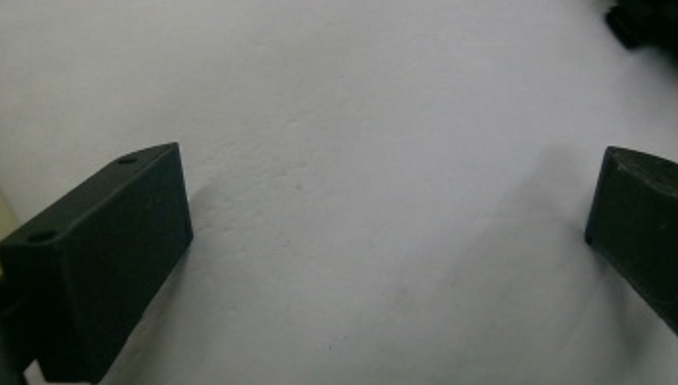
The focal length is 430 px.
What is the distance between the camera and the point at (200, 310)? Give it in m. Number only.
0.094
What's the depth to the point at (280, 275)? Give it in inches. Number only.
3.8
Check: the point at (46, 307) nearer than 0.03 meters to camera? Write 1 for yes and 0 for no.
0
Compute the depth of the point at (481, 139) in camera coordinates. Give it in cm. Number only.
10.7
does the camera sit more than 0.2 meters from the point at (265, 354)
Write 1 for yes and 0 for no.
0
